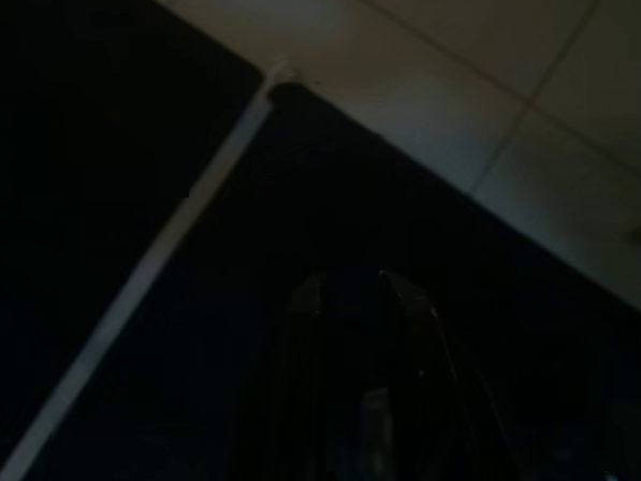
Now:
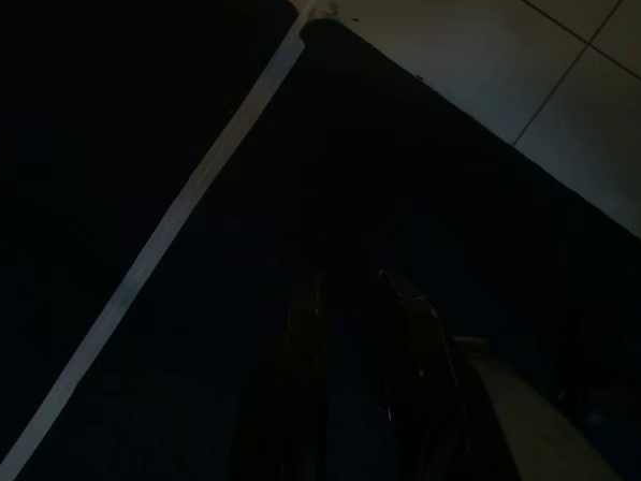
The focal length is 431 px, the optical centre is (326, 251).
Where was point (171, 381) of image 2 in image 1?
[139, 443]
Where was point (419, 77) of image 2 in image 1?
[379, 135]
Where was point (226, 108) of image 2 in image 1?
[195, 166]
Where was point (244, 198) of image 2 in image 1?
[214, 252]
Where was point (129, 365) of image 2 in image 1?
[95, 428]
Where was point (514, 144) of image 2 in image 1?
[470, 195]
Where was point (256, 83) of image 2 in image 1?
[224, 142]
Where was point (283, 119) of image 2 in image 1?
[252, 176]
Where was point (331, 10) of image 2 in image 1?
[294, 74]
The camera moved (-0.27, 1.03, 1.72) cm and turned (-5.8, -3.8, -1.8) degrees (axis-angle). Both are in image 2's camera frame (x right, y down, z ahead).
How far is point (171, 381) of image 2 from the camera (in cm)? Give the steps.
Match in image 1: (139, 443)
Lens distortion: small
Corrected for the turn = (139, 443) rotated by (5.8, 3.8, 1.8) degrees = (173, 384)
Disparity in y = 384 - 381 = 3 px, too small to triangulate
Depth by eye ≈ 67.0 cm
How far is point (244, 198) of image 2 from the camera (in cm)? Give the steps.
Match in image 1: (214, 252)
Lens distortion: small
Corrected for the turn = (214, 252) rotated by (5.8, 3.8, 1.8) degrees = (244, 205)
Disparity in y = 205 - 198 = 7 px, too small to triangulate
Depth by eye ≈ 65.4 cm
